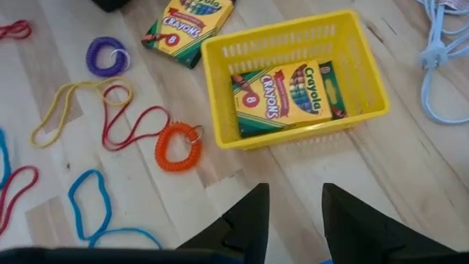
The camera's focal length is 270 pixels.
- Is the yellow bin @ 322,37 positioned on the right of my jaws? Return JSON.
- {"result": true}
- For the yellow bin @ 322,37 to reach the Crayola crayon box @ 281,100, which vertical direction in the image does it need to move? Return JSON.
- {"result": "down"}
